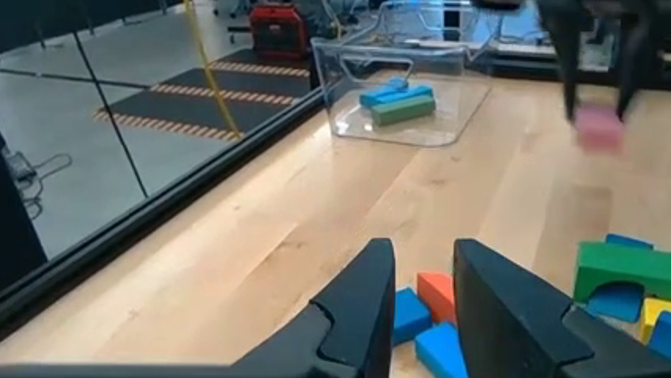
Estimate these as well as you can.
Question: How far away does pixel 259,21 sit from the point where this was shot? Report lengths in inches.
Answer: 145.1 in

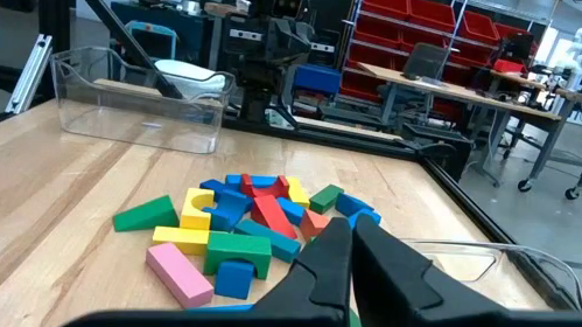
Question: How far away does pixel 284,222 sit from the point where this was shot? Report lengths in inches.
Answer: 17.6 in

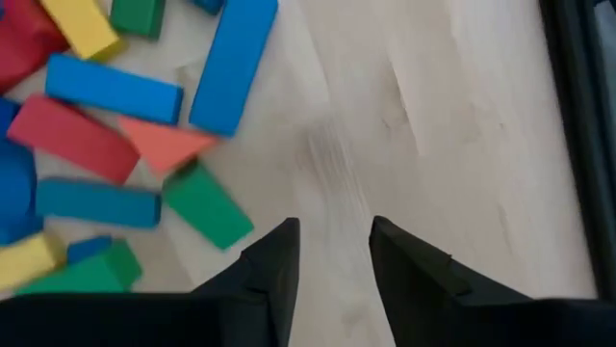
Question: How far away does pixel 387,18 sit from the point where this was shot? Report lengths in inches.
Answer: 8.2 in

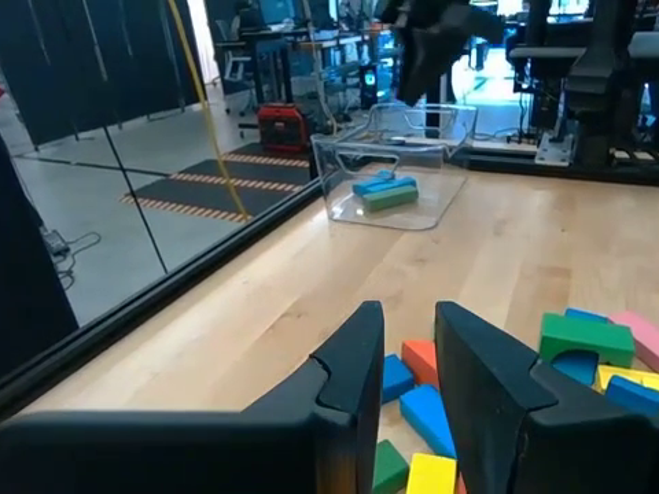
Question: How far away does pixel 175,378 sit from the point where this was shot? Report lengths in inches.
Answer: 13.5 in

